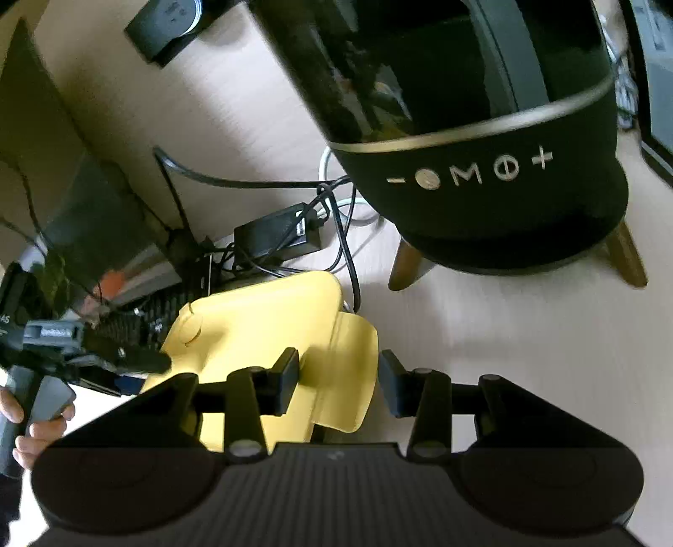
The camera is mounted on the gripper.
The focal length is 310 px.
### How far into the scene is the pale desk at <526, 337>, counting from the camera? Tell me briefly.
Maybe 6.9 inches.

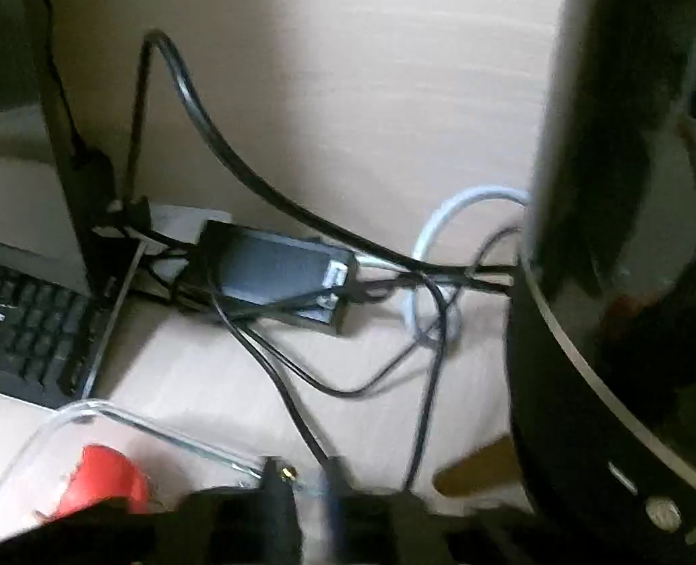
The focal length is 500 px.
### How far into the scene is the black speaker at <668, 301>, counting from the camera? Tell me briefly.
Maybe 4.2 inches.

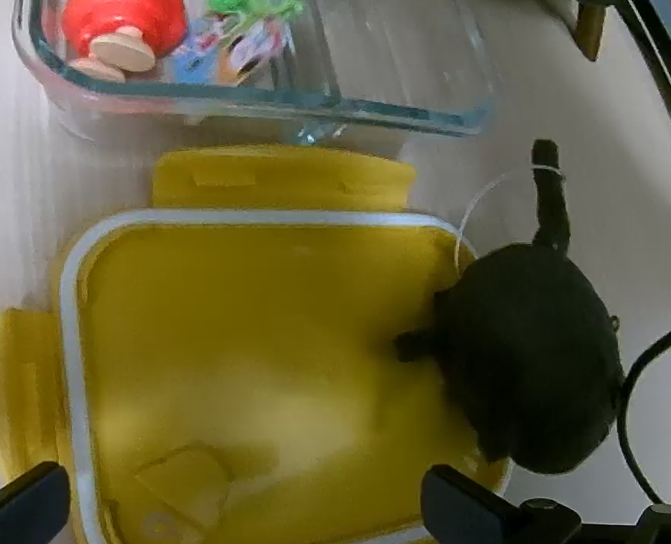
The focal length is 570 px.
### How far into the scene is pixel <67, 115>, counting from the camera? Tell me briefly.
Maybe 8.1 inches.

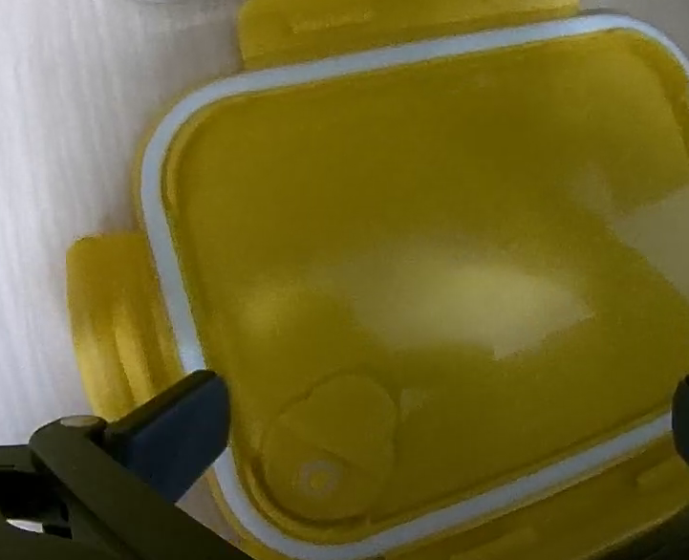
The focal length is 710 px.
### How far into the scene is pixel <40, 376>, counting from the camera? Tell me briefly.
Maybe 7.5 inches.

